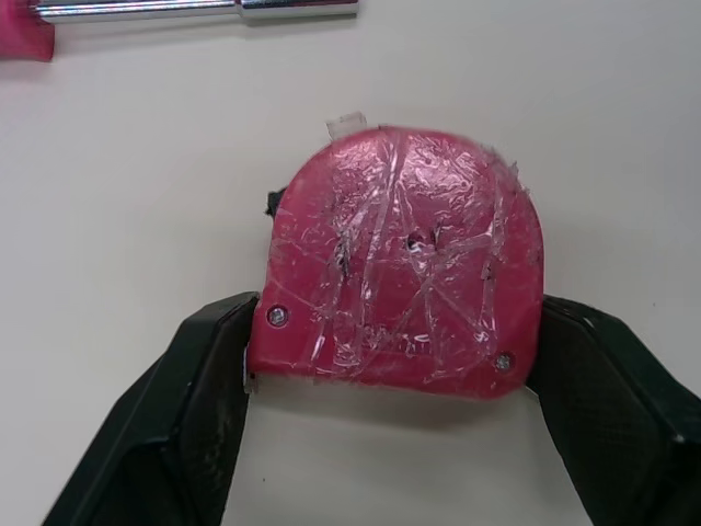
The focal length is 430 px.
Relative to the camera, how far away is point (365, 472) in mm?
89

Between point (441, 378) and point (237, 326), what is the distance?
0.040 metres

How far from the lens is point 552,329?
0.084m

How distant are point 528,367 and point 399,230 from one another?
0.037 meters

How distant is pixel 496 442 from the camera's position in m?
0.090

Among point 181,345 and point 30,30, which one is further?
point 30,30

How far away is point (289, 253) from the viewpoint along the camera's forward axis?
86 millimetres

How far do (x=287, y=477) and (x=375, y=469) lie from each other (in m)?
0.018

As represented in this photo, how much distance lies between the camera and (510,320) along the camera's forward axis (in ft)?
0.272

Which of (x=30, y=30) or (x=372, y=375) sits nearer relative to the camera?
(x=372, y=375)

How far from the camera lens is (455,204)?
0.087m

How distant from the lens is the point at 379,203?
87 mm

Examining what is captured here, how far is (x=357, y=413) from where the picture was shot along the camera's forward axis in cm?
9.3

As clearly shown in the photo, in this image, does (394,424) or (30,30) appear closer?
(394,424)

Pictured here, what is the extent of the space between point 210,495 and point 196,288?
0.148 feet

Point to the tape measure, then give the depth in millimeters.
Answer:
(405, 258), 84 millimeters

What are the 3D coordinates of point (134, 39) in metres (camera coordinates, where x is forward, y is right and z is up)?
(0.119, -0.062, 0.063)

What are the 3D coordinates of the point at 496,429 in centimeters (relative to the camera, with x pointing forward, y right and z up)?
(9.1, 3.0, -3.5)
